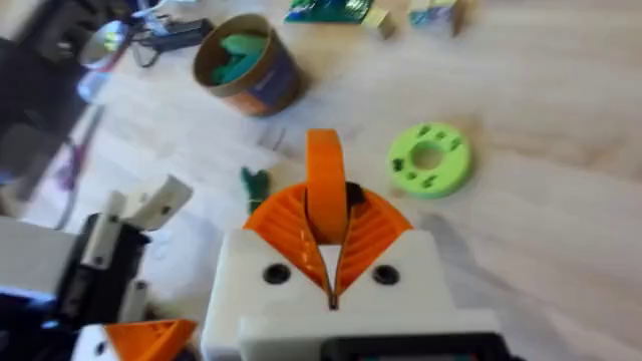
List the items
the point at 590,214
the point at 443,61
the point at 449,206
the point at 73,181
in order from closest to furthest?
the point at 590,214, the point at 449,206, the point at 443,61, the point at 73,181

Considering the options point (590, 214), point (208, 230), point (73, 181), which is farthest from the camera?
point (73, 181)

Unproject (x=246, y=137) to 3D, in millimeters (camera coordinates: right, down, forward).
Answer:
(-101, -47, 468)

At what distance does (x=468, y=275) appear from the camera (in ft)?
0.961

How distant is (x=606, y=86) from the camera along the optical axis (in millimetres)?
305

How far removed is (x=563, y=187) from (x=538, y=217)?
0.031 meters

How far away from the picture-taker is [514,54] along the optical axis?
1.154ft

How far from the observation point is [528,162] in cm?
30.8

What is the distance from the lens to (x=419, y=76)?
1.276ft

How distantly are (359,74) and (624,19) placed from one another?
245mm

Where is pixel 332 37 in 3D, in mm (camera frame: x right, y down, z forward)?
(9, -175, 467)

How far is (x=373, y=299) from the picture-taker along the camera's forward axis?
12.3 centimetres

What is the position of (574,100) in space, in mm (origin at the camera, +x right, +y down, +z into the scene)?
(211, -63, 312)

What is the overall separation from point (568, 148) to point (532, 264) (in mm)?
100

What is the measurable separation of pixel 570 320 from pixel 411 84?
251 millimetres

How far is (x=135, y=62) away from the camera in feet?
2.136

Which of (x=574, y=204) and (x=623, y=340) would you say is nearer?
(x=623, y=340)

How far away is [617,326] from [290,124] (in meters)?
0.349

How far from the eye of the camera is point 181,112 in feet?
1.787

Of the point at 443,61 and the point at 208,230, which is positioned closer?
the point at 443,61

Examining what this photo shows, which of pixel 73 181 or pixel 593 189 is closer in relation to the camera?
pixel 593 189

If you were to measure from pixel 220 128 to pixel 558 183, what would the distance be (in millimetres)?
391

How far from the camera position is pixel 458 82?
1.202 feet
